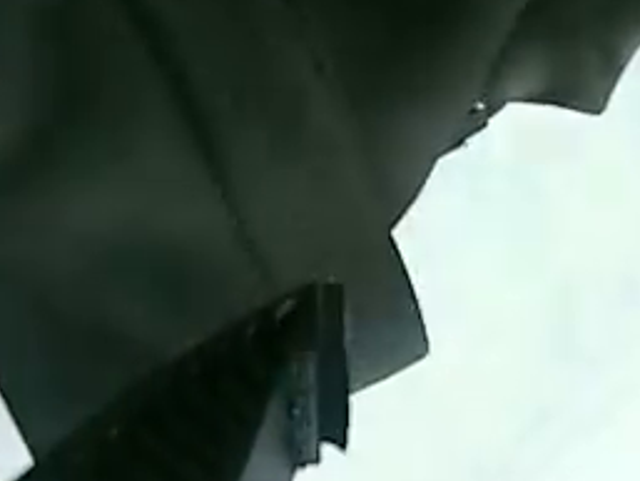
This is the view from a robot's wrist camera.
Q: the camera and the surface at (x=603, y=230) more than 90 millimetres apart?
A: yes
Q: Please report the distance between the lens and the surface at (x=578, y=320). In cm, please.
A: about 18.1 centimetres
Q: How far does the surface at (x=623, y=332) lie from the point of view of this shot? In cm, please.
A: about 18.3 centimetres
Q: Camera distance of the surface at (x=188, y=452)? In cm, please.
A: about 10.5 centimetres
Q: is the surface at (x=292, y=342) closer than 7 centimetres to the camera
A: no
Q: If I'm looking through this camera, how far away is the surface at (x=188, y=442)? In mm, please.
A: about 107 millimetres
